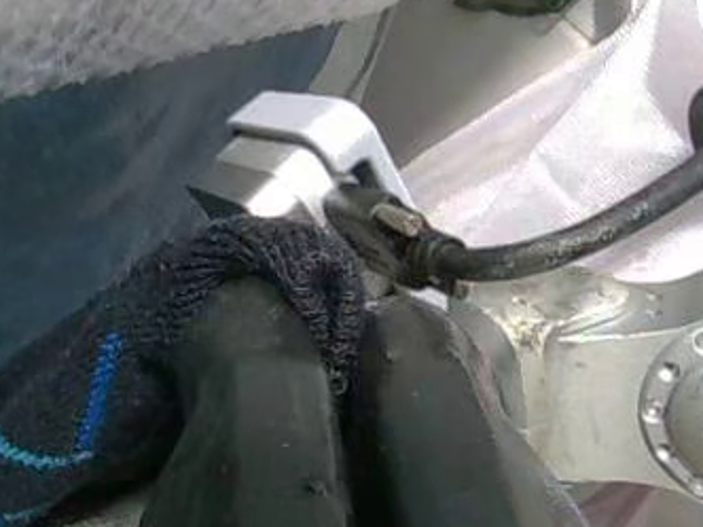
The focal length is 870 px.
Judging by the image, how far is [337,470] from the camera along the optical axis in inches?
2.54

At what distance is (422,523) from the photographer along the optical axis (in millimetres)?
63

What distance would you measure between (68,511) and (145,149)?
8.54 inches

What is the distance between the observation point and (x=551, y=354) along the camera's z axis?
219mm

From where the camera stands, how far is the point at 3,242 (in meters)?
0.256

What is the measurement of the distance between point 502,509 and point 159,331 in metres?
0.040

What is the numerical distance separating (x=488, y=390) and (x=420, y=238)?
7.5cm

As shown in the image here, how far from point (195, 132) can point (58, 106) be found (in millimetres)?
84

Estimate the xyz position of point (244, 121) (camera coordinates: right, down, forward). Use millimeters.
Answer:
(-23, -30, 183)

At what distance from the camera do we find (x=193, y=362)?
8.0 centimetres

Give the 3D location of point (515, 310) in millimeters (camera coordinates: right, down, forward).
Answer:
(40, 11, 220)

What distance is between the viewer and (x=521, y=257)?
156mm

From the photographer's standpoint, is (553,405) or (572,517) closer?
(572,517)

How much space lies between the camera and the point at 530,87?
509 millimetres

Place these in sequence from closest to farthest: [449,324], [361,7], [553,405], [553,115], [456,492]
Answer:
1. [456,492]
2. [449,324]
3. [553,405]
4. [361,7]
5. [553,115]

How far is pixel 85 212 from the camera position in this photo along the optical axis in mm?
285

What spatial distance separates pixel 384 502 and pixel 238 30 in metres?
0.235

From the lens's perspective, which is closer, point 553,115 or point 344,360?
point 344,360

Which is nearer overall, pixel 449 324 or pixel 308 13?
pixel 449 324

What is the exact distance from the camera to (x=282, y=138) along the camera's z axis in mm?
174

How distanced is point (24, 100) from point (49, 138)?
2.3 centimetres

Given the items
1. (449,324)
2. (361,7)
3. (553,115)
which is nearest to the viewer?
(449,324)

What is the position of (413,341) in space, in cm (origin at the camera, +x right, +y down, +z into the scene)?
(0.6, 0.7, 8.2)
